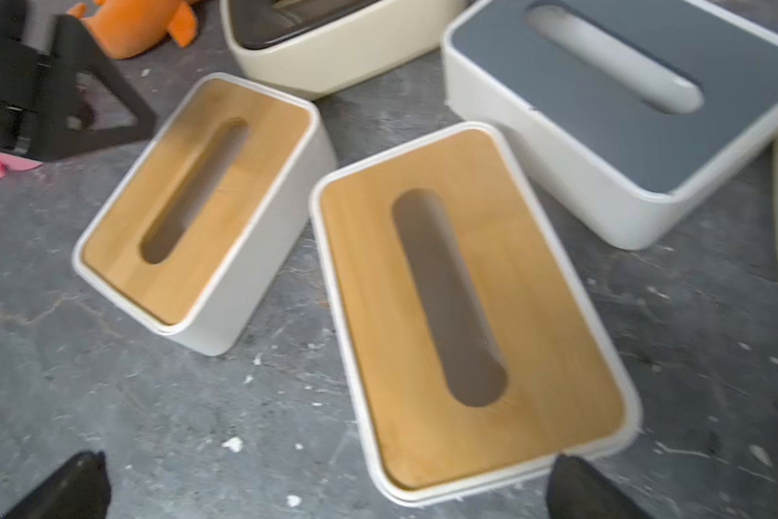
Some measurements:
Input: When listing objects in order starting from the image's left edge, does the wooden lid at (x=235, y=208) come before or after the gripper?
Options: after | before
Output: before
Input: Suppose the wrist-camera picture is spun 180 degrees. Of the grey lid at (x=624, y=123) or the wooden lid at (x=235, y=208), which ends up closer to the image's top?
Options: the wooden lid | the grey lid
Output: the wooden lid
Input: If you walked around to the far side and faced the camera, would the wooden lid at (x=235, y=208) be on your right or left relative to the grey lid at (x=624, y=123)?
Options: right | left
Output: right
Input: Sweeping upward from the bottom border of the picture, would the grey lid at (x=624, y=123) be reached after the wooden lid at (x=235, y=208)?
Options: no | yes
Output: yes
